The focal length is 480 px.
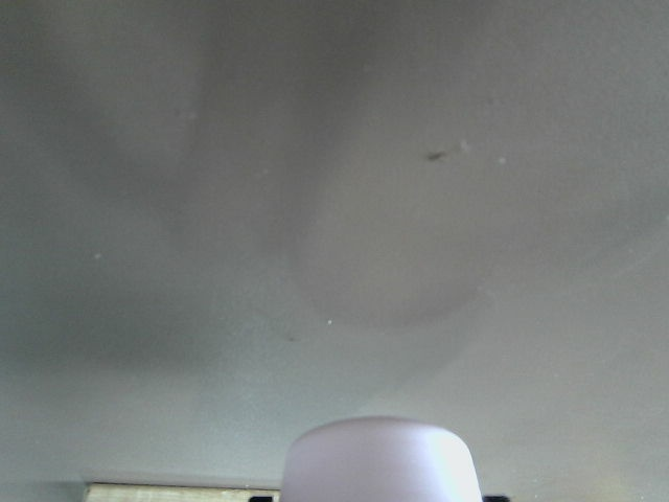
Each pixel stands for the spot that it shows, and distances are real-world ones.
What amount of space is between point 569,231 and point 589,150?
0.095 ft

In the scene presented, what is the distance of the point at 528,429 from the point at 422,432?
16.1cm

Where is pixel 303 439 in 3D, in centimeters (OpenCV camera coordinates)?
(-0.9, 5.3, 13.5)

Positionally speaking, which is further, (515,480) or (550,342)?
(515,480)

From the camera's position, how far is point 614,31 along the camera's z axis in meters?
0.085

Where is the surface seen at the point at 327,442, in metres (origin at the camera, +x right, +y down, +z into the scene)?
(-0.002, 0.051, 0.127)

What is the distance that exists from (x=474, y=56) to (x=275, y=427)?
214mm

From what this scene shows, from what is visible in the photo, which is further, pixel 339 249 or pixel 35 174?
pixel 339 249

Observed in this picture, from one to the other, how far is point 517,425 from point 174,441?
7.36 inches

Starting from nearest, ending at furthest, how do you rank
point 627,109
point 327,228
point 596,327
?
point 627,109, point 327,228, point 596,327

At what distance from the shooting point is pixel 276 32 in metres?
0.085

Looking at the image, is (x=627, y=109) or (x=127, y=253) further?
(x=127, y=253)

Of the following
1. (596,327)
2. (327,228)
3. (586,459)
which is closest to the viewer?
(327,228)

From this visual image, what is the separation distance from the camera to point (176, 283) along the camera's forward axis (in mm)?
147

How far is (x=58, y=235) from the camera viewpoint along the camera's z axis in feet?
0.421

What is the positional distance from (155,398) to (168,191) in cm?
13.8

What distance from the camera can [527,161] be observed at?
0.109 metres

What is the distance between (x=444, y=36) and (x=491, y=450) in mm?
268

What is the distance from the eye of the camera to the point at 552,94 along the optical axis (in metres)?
0.096

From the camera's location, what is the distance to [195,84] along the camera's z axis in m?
0.093

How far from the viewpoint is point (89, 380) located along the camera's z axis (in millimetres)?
202

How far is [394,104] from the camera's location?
0.097 m

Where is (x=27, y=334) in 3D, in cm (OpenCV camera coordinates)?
(-10.9, 3.0, 17.1)
